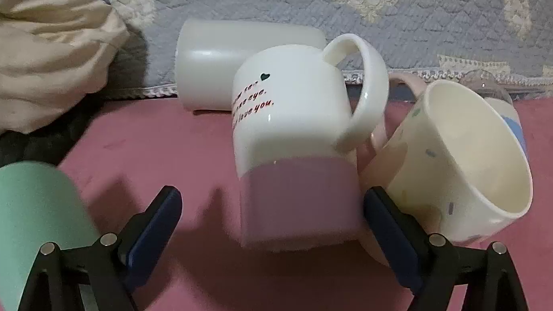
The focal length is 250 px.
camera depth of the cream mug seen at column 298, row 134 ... 111 millimetres
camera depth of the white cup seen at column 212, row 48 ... 156 millimetres
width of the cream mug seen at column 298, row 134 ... 67 millimetres
